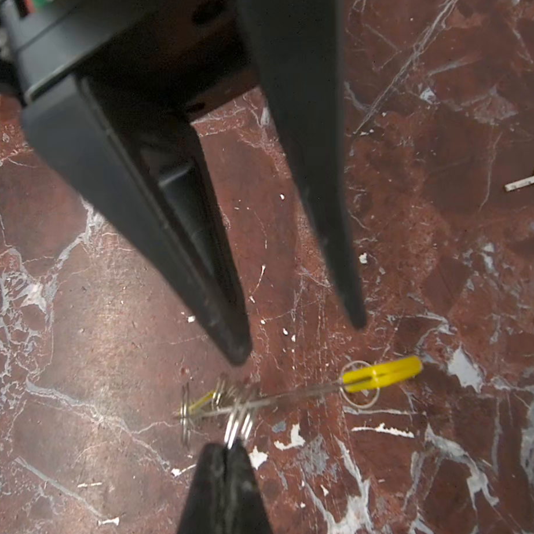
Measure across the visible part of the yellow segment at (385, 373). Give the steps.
Actual span ≈ 4.6 cm
Edges: (343, 384), (422, 365)
Apparent span = √((422 - 343)² + (384 - 365)²) = 81 px
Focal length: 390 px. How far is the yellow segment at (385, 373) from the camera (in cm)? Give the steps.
Depth = focal length · actual span / apparent span = 390 · 4.6 / 81 = 22.1 cm
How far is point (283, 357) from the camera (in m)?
0.23
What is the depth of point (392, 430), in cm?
21.4
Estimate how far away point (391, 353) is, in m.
0.23
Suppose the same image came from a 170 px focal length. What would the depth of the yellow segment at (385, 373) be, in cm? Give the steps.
Depth = focal length · actual span / apparent span = 170 · 4.6 / 81 = 9.7 cm
